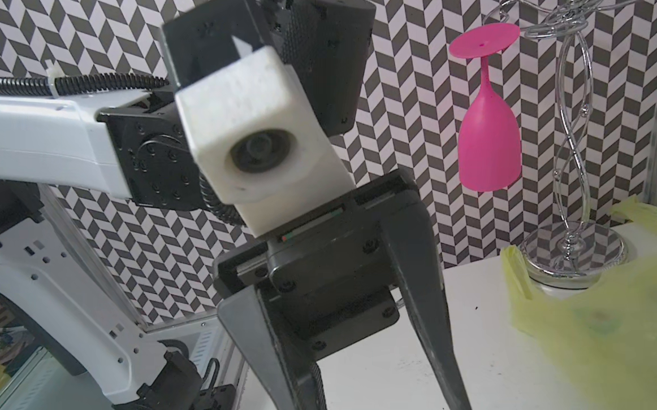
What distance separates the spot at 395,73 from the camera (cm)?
approximately 56.8 cm
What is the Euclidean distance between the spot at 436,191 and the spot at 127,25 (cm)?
approximately 50.7 cm
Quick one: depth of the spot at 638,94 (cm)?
approximately 58.4 cm
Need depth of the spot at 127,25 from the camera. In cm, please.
approximately 56.7 cm
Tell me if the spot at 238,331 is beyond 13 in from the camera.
no
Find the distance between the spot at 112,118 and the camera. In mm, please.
approximately 227 mm
